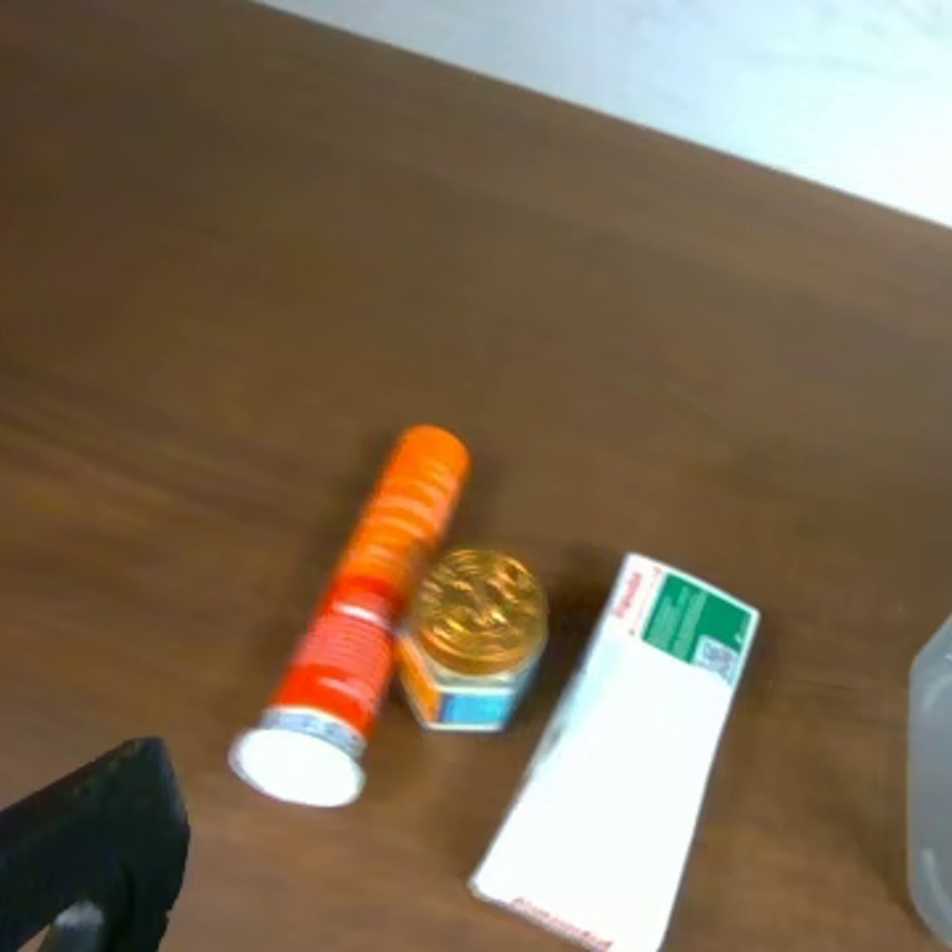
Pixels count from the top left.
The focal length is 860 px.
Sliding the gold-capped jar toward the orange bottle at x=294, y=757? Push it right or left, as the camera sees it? left
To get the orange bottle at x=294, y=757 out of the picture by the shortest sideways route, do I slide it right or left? left
